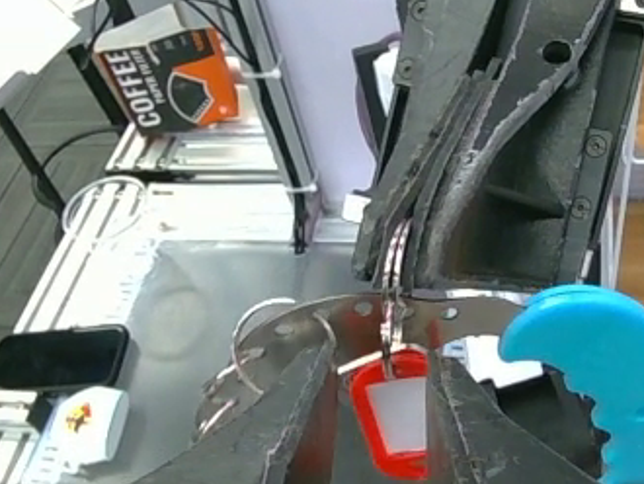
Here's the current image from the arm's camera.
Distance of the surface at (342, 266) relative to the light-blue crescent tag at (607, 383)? It's about 639 mm.
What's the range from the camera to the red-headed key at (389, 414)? It's 155 mm away.
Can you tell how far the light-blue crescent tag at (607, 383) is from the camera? 165 mm.
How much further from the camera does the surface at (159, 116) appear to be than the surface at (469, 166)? Depth difference is 825 mm.
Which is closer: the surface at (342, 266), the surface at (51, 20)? The surface at (51, 20) is the nearer one.
